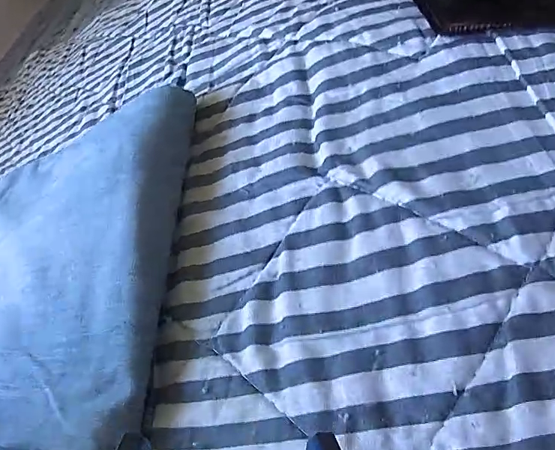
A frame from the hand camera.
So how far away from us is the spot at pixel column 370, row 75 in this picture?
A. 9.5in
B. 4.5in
A. 9.5in

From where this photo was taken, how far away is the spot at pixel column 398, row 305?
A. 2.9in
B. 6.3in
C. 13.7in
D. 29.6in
B. 6.3in

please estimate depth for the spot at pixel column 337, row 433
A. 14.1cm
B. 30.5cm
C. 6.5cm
A. 14.1cm

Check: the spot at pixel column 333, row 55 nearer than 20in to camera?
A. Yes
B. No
A. Yes

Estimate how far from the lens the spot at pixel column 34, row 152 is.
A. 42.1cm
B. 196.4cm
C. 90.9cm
A. 42.1cm

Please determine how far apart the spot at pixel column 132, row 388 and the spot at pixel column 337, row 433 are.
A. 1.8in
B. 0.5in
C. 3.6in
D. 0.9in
C. 3.6in

